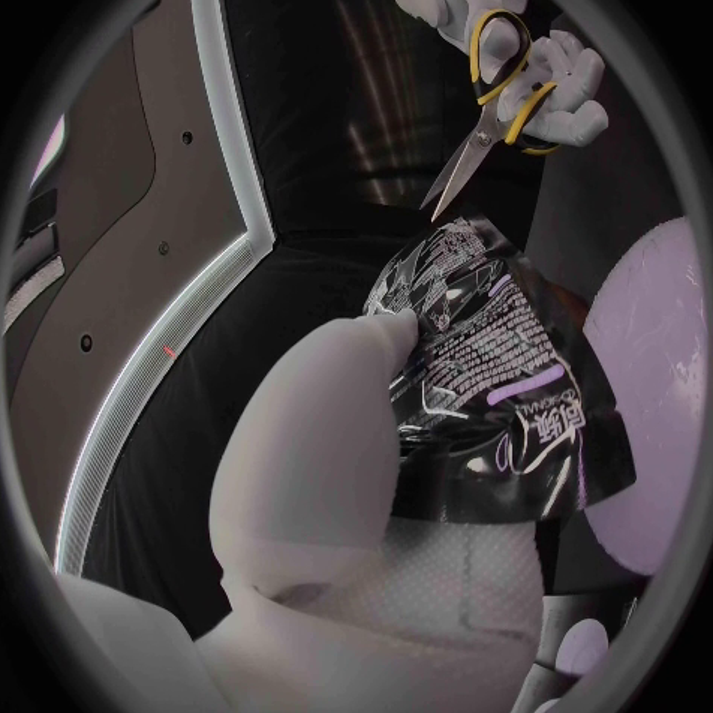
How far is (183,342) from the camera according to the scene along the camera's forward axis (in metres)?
1.041

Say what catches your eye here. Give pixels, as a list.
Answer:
- balloon [655,370]
- scissors [495,92]
- packet [499,349]

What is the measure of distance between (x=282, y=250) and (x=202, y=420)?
3.872 ft

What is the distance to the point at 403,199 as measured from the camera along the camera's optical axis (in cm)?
105.6

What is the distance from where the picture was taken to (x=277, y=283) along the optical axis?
48.68 inches

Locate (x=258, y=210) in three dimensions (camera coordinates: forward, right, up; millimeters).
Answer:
(1289, -748, 891)

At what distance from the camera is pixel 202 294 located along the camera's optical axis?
1.113 meters

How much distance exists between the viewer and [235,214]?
117.4cm

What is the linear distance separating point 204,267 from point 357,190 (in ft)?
3.554

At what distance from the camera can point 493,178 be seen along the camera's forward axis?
74.0 centimetres

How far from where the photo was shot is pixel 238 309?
3.839 ft

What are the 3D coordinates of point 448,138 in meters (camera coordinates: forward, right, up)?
(0.742, 0.470, 0.892)

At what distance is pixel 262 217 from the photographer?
1346 millimetres

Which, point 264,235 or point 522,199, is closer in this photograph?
point 522,199

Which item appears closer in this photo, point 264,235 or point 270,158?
point 270,158

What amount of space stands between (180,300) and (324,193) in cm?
108.8

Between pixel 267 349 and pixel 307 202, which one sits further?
pixel 307 202

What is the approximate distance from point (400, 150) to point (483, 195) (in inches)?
19.07
